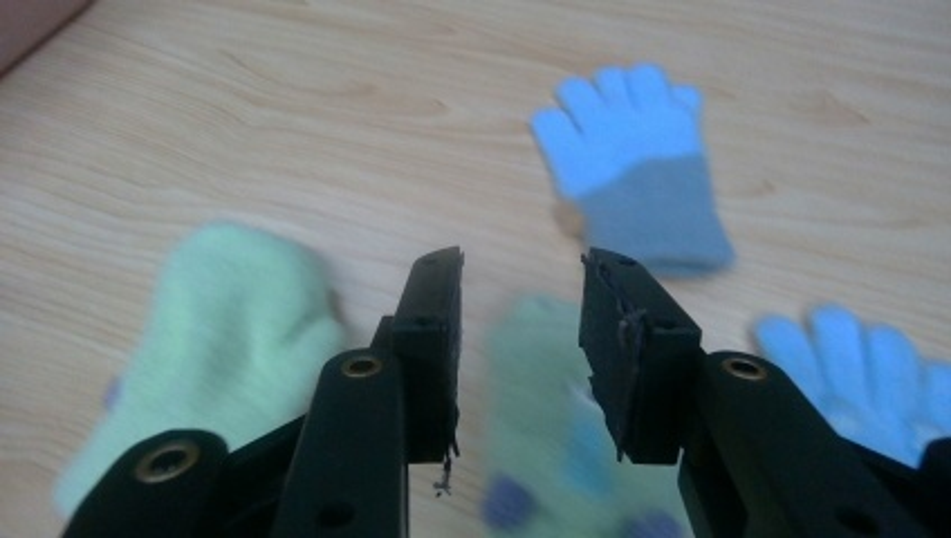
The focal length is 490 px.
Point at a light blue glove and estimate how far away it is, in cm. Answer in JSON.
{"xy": [620, 140], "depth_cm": 23.3}
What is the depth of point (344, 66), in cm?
27.6
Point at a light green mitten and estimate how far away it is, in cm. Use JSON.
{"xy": [243, 335], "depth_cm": 17.2}
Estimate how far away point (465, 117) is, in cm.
25.5
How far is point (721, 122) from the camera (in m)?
0.253
